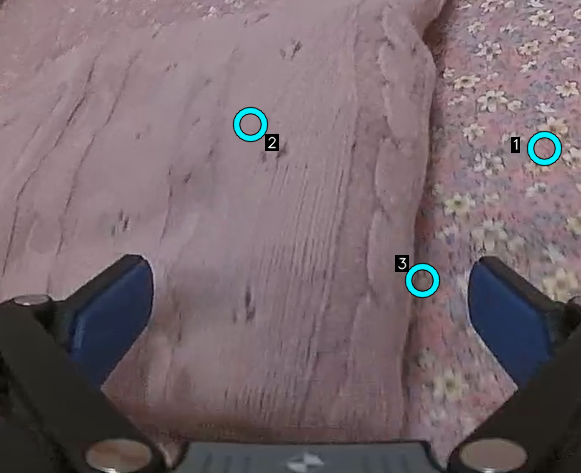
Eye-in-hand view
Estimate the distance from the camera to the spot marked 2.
Maybe 216 mm.
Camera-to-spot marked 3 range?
That's 222 mm.
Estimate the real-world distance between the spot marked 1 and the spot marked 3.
Close to 68 mm.
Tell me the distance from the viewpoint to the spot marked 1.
224 mm.
